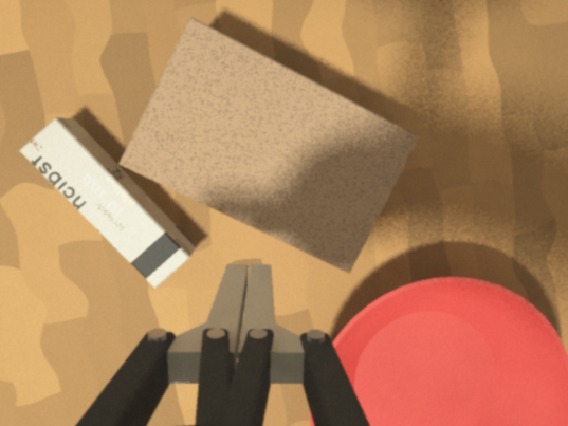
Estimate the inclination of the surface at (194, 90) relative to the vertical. about 90 deg
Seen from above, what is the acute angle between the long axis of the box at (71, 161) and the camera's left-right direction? about 48 deg
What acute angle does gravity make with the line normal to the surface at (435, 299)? about 46 deg
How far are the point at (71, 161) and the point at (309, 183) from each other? about 0.108 metres
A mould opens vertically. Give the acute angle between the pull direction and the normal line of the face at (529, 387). about 47 deg
